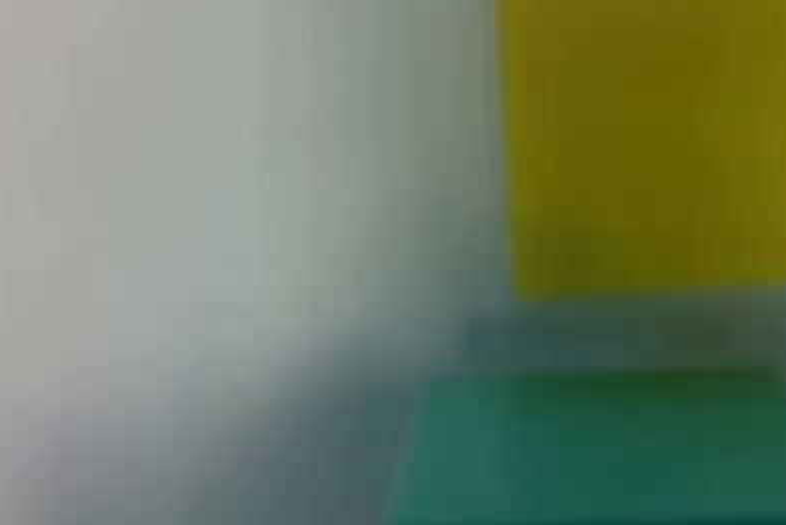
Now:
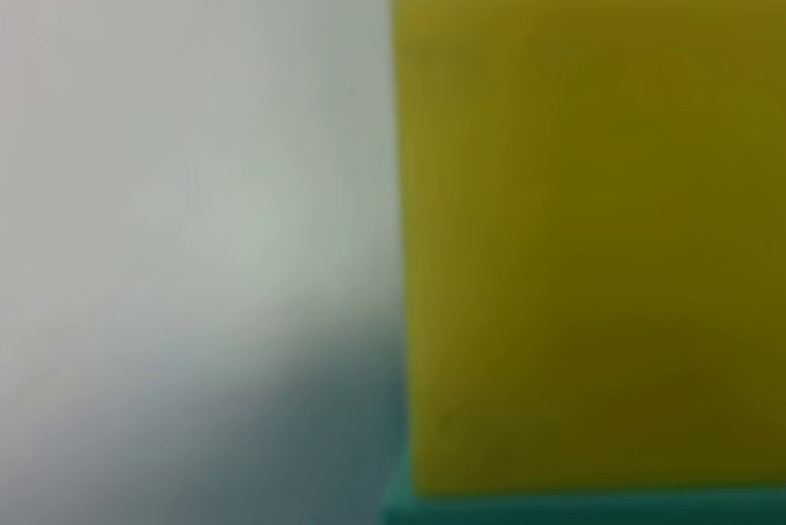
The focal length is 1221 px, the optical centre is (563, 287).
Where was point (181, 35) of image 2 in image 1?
[307, 21]
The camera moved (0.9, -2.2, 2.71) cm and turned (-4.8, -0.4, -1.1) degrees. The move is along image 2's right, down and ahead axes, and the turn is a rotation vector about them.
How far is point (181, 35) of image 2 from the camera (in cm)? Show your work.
In image 1: (307, 21)
Lens distortion: small
Corrected for the turn = (307, 21) rotated by (4.8, 0.4, 1.1) degrees = (317, -93)
Disparity in x = 317 - 181 = 136 px
Pixels from centre = 317 - 563 = -246 px
Depth = (focal length * move right - pixels from centre * move ahead) / disparity = (1221 * 0.9 - (-246) * 2.71) / 136 = (1098.9 - (-666.66)) / 136 = 1765.56 / 136 = 13.0 cm
